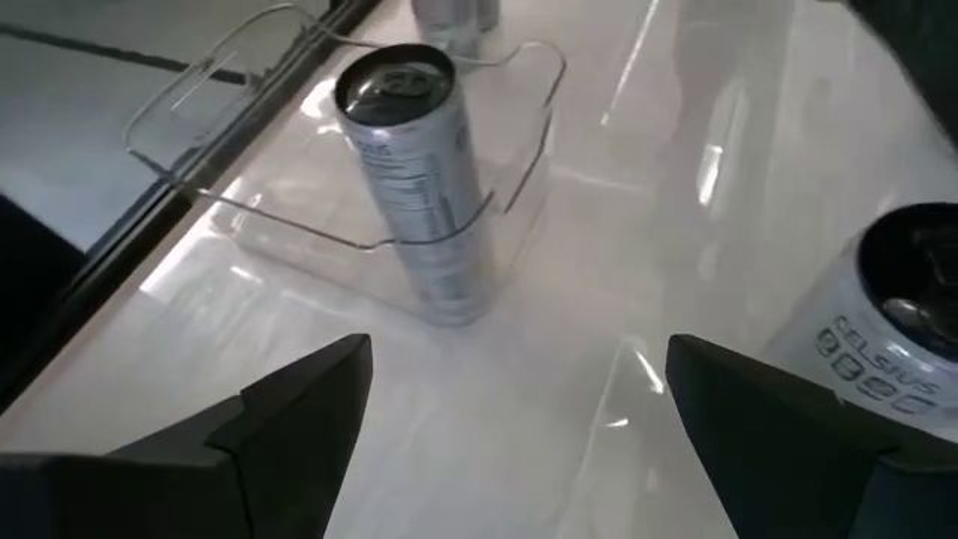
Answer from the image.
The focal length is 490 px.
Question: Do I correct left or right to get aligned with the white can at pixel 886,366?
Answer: right

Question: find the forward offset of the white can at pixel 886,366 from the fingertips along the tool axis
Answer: 0.024 metres

